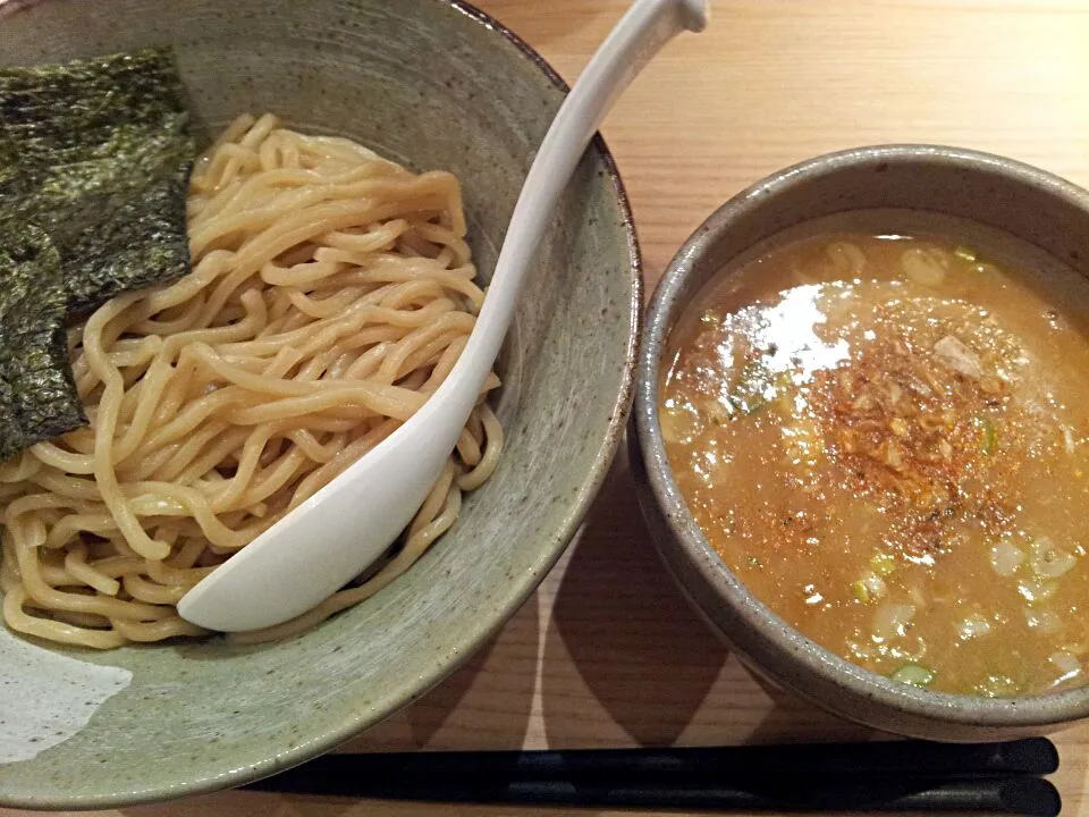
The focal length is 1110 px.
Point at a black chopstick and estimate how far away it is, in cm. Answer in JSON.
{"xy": [716, 760], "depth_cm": 27.5}
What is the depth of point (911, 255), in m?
0.301
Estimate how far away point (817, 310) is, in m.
0.293
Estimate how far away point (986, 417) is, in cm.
28.0
